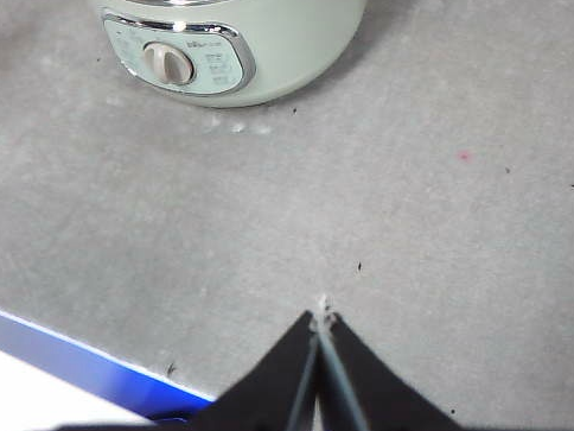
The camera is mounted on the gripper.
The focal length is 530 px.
lens-to-pot at x=233, y=36 distance	40 cm
dist the surface at x=314, y=132 to the pot at x=233, y=36	12 cm
the surface at x=189, y=101 depth estimate	49 cm
front-most of the surface at x=2, y=172, the surface at x=473, y=200	the surface at x=473, y=200
